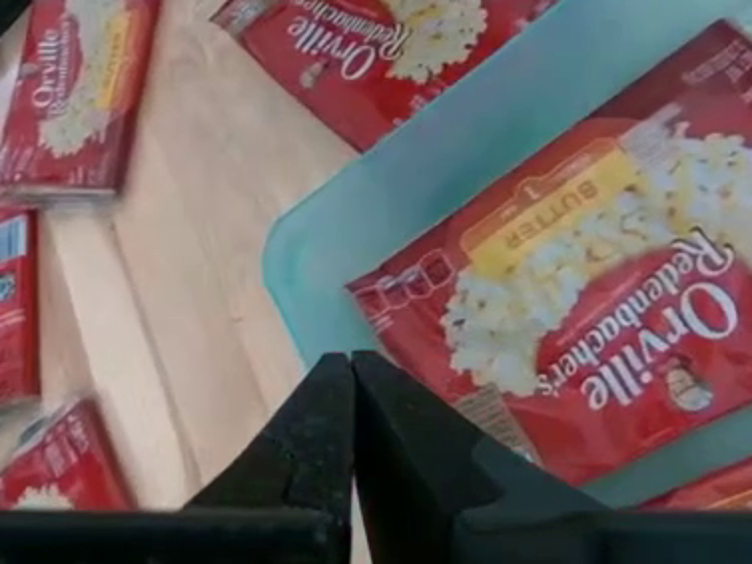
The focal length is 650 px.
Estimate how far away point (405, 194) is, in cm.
23.3
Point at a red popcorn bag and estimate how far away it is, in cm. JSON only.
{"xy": [681, 260], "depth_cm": 20.3}
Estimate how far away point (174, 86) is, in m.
0.363
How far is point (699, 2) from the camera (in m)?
0.206
